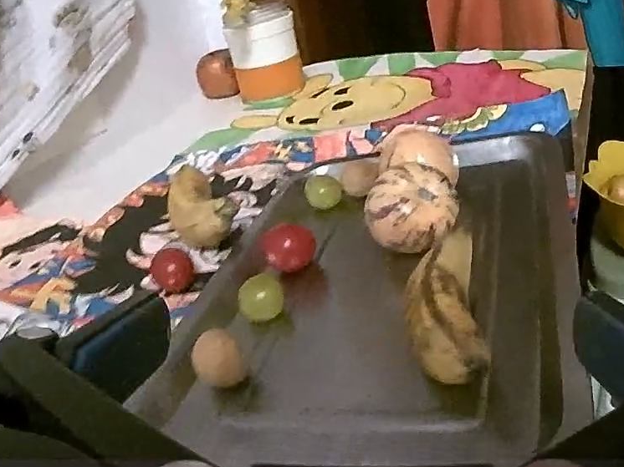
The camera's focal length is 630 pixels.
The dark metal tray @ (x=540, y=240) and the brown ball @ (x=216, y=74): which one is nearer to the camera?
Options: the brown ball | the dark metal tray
the dark metal tray

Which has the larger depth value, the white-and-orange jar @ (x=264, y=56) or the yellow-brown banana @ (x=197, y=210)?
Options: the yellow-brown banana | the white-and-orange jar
the white-and-orange jar

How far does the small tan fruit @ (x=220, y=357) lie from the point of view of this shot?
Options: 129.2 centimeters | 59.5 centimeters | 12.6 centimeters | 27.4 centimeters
27.4 centimeters

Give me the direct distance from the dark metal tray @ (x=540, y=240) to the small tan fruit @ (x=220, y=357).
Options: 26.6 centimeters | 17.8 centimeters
17.8 centimeters

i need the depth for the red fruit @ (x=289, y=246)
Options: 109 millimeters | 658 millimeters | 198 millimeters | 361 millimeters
361 millimeters

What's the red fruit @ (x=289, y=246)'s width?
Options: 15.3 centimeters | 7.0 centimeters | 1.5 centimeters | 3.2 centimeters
3.2 centimeters

